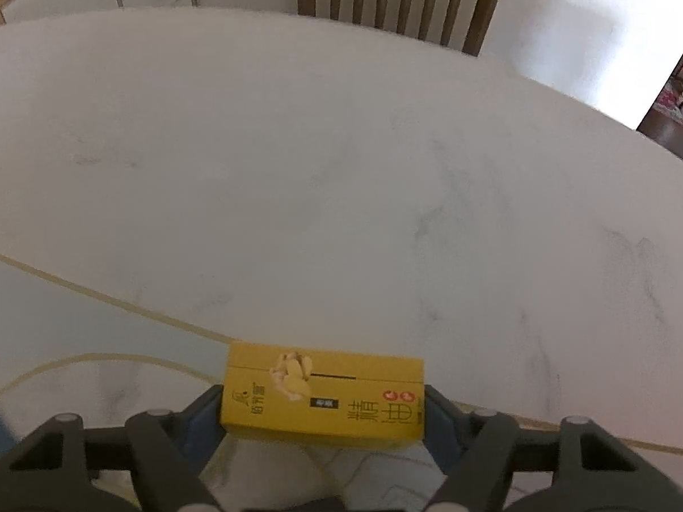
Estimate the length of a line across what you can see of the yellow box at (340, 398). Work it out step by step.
Physical size ≈ 6.1 cm
Opposite edges: (224, 388), (423, 406)
Apparent size = √((423 - 224)² + (406 - 388)²) = 200 px
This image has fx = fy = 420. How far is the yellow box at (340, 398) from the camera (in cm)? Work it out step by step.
Depth = focal length × physical size / apparent size = 420 × 6.1 / 200 = 12.8 cm
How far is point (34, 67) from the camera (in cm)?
30.3
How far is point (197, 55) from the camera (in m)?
0.296
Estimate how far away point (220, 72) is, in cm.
28.5
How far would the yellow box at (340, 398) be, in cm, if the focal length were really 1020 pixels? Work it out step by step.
Depth = focal length × physical size / apparent size = 1020 × 6.1 / 200 = 31.1 cm
